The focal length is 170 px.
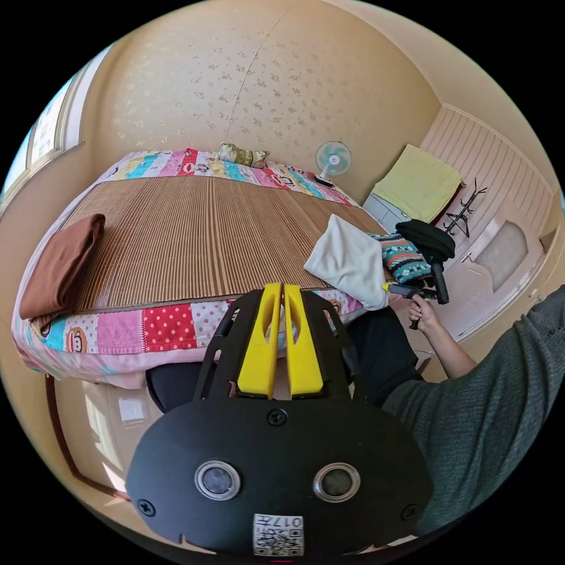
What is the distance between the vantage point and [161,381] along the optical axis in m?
0.318

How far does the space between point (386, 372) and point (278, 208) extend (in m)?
1.026

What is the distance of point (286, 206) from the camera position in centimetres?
101.2

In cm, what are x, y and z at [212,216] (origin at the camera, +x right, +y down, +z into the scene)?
(-35.3, -34.3, 71.2)

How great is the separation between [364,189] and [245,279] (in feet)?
9.441

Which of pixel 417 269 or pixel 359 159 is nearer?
pixel 417 269

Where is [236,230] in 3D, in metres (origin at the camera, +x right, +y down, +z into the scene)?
(-0.221, -0.257, 0.702)

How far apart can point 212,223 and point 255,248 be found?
24.1 centimetres

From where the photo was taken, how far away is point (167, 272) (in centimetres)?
46.7

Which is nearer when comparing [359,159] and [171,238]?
[171,238]

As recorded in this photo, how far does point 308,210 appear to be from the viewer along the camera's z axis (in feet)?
3.558

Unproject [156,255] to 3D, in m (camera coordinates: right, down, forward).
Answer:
(-0.471, -0.119, 0.489)

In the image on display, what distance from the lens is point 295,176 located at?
1586 millimetres

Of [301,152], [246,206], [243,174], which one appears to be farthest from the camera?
[301,152]

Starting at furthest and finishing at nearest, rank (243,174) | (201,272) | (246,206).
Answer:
(243,174), (246,206), (201,272)

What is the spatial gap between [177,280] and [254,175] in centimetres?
124.5

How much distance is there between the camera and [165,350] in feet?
1.159

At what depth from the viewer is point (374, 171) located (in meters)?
2.126

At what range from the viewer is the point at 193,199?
75.5cm

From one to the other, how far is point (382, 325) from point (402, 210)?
2278 millimetres

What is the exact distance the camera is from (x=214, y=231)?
65.2 centimetres

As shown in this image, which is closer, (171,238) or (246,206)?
(171,238)

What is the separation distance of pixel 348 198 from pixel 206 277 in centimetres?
186.1
